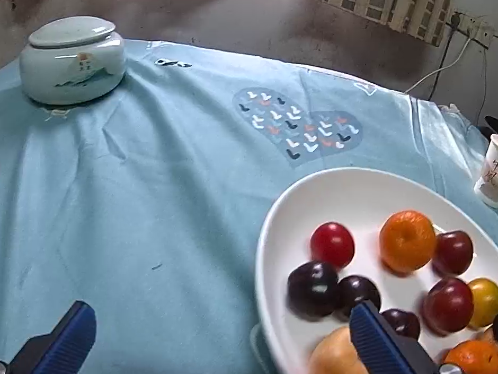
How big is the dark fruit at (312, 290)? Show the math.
Actual size ≈ 3.3 cm
Opposite edges: (312, 261), (312, 318)
Size in the image = 318 − 261 = 57 px
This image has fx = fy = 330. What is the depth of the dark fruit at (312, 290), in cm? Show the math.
Distance from the camera = focal length × actual size / size in the image = 330 × 3.3 / 57 = 19.1 cm
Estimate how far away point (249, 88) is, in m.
0.409
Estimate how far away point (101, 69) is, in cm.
32.5
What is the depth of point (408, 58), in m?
0.882
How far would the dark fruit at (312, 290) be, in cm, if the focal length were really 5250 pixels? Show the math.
Distance from the camera = focal length × actual size / size in the image = 5250 × 3.3 / 57 = 303.9 cm
